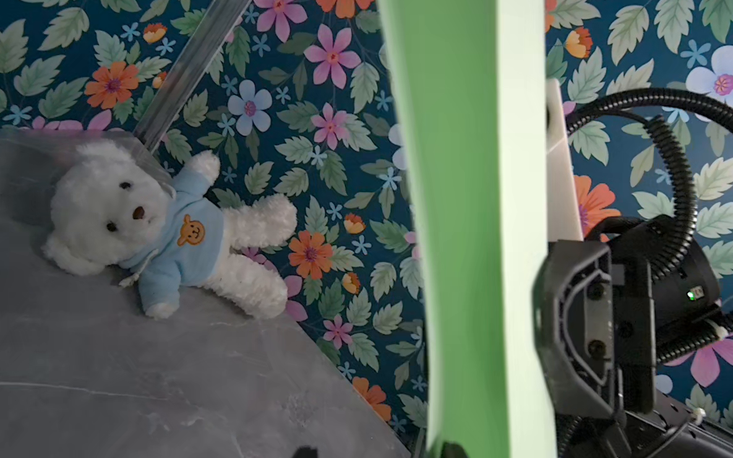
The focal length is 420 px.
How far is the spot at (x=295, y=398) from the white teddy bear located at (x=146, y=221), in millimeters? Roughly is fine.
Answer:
Roughly 309mm.
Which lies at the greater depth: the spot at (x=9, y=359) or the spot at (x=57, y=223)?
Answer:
The spot at (x=57, y=223).
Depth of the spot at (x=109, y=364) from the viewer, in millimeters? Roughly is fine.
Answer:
Roughly 464mm.
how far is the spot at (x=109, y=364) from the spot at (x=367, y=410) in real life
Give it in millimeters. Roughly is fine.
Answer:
Roughly 400mm.
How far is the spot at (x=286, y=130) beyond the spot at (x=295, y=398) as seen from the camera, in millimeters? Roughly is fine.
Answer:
Roughly 123mm.
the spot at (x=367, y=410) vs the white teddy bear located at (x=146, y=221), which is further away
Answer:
The spot at (x=367, y=410).
